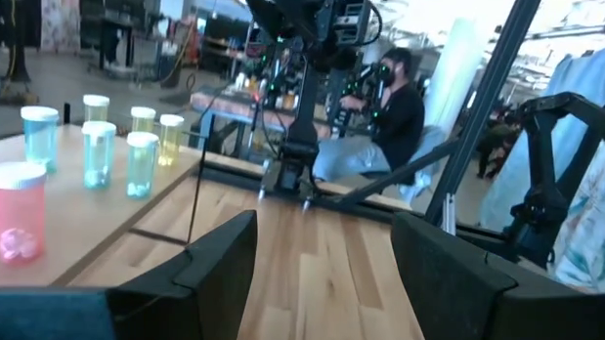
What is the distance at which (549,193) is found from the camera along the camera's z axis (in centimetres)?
72.8

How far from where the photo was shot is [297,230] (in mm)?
622

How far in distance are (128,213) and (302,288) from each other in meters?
0.28

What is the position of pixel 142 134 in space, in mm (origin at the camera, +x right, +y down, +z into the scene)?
(-155, -34, 304)

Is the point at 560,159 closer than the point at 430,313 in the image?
No

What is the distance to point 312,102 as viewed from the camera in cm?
64.4

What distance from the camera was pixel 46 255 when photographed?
0.694 feet

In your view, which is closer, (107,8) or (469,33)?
(469,33)

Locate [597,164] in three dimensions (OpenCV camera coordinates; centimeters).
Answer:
(225.0, -4.1, 239.1)

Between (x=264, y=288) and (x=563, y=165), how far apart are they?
9.986ft

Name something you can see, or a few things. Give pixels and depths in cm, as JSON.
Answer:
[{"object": "table", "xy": [320, 269], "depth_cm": 52.1}]

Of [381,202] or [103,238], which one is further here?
[381,202]

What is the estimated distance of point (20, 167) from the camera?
0.19m

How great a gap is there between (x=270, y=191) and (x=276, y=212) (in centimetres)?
7.1

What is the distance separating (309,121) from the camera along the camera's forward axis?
67.2 centimetres

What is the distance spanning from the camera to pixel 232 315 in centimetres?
7.8

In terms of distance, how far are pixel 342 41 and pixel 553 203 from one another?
63.9 cm

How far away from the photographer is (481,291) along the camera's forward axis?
0.06 metres
